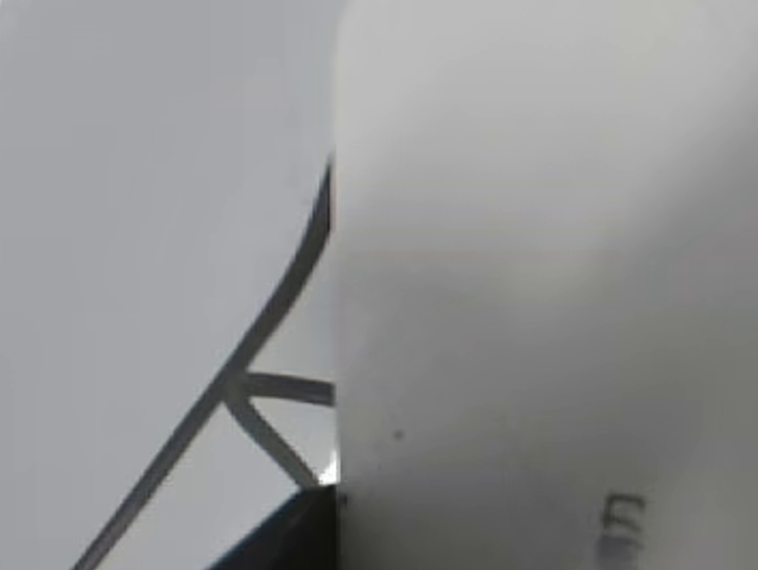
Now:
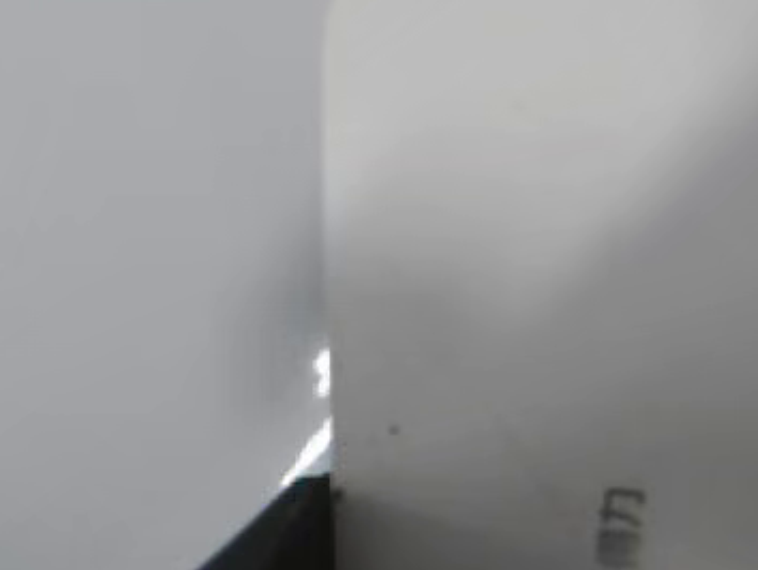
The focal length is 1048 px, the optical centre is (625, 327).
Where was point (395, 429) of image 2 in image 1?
moved
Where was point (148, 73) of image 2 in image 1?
out of view
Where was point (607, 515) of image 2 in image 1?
moved
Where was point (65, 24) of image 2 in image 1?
out of view
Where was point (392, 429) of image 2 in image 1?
moved
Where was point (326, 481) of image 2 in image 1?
on the gripper
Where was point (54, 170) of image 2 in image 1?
out of view
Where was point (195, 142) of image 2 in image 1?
out of view
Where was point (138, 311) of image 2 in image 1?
out of view
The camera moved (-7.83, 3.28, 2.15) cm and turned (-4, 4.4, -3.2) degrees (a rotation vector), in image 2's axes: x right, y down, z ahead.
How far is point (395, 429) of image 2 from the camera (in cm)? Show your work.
Same point in image 1: it moved, so can't triangulate
Depth ≈ 10.9 cm
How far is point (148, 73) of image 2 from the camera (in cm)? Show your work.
Same point in image 1: out of view, so can't triangulate
Depth ≈ 13.7 cm
